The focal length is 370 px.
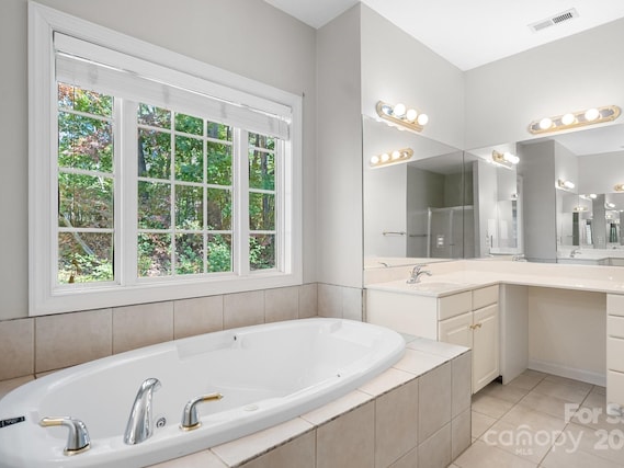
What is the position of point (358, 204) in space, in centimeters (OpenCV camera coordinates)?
(33, -21, 256)

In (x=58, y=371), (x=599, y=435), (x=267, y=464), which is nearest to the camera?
(x=267, y=464)

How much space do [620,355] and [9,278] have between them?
10.8 feet

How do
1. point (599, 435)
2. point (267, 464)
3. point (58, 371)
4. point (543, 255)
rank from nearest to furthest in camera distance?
point (267, 464) < point (58, 371) < point (599, 435) < point (543, 255)

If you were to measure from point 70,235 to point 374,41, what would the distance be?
2307 mm

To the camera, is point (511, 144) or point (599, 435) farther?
point (511, 144)

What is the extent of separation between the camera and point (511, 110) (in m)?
3.18

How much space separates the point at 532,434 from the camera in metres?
2.05

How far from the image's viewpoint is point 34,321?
169cm

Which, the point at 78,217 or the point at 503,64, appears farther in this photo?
the point at 503,64

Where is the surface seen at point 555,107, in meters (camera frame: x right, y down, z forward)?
(1.99, -1.03, 2.91)

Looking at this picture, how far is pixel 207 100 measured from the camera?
7.42 feet

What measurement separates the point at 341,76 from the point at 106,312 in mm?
2129

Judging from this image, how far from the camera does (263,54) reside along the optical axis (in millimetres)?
2516

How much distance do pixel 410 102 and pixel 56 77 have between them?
237 cm

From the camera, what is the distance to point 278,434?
3.74 feet

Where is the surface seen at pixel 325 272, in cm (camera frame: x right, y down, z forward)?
(10, 29, 278)

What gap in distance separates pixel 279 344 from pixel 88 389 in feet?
3.26

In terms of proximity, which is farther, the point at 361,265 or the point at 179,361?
the point at 361,265

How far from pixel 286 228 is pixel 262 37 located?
1.32m

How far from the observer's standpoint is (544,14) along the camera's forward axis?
2583mm

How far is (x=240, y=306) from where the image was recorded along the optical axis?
2.38 metres

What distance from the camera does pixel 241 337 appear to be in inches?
82.3
